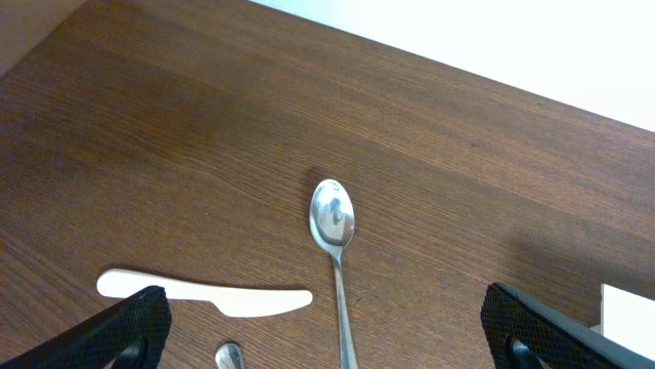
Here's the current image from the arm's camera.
- Along the line the hand is pointing, how far ahead of the fingertips does the spoon at x=333, y=221 lie?
a: 8.8 cm
b: 18.1 cm
- b: 18.1 cm
- Given the gripper's current pointing direction, how far ahead of the fingertips is the white plastic knife at x=205, y=295?
a: 29.7 cm
b: 13.7 cm
- b: 13.7 cm
- State the lateral offset of the spoon at x=333, y=221 with respect to the gripper tips.
- Right 0.4 cm.
- left or right of the jaws: the white plastic knife at x=205, y=295
a: left
b: right
- a: left
